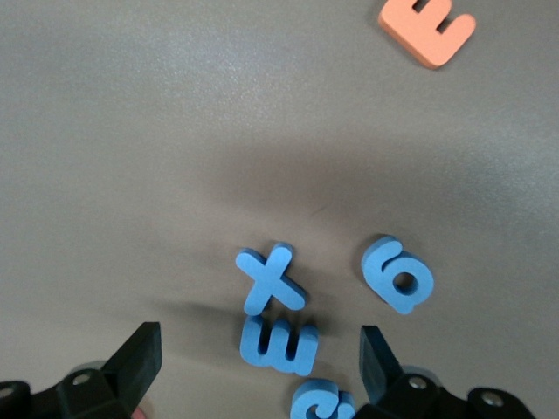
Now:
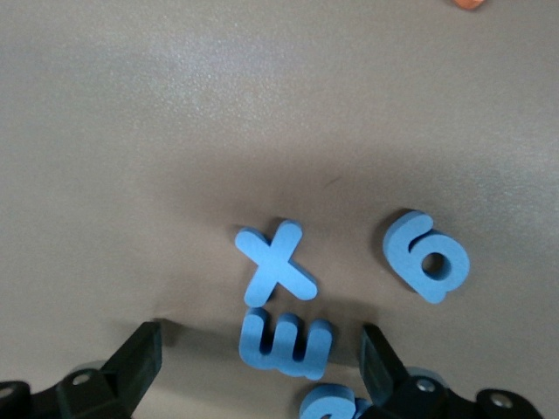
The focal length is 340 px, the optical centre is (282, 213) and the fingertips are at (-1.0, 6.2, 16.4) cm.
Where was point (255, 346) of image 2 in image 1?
[254, 347]
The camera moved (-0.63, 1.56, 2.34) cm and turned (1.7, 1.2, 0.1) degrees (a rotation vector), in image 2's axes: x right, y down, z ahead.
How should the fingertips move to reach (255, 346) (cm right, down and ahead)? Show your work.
Same point in image 1: (254, 347)
Lens distortion: small
With the camera's turn undone = (254, 347) rotated by (-1.7, -1.2, -0.1) degrees = (247, 359)
Shift in y = 359 - 346 = 13 px
Pixels from centre = 359 - 213 = 146 px
Depth = (focal length × move down - pixels from centre × move ahead) / shift = (340 × 1.56 - 146 × 2.34) / 13 = (530.4 - 341.64) / 13 = 188.76 / 13 = 14.5 cm
Right of the camera = (x - centre x) × depth / focal length = (255 - 282) × 14.5 / 340 = -1.2 cm
Down from the camera = (y - centre y) × depth / focal length = (346 - 213) × 14.5 / 340 = 5.7 cm
Offset = (right, down, depth) - fingertips = (-1.2, 5.7, 14.5) - (-1.0, 6.2, 16.4) = (-0.2, -0.5, -1.9) cm
If I closed now, would that point be between the fingertips? yes
